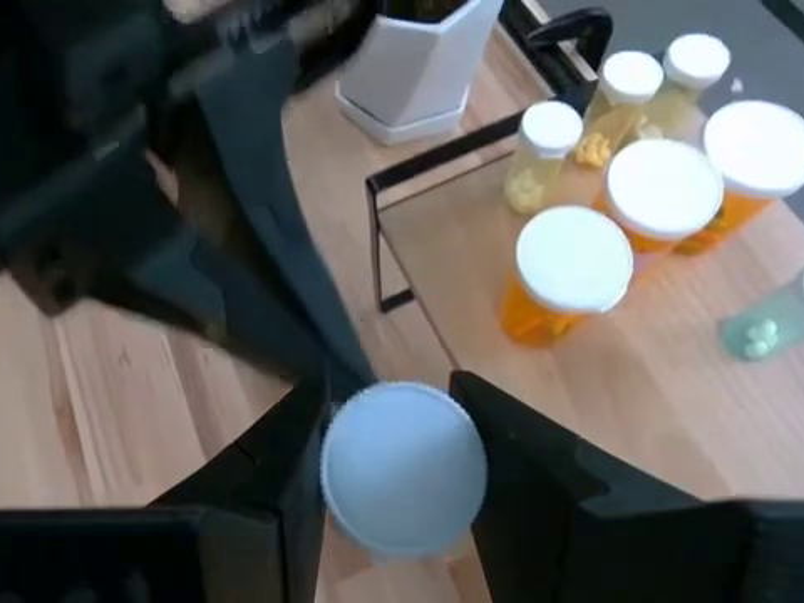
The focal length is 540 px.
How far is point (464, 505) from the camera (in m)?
0.082
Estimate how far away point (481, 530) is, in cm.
8.5
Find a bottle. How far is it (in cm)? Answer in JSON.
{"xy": [551, 126], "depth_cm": 24.0}
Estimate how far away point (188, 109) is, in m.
0.111
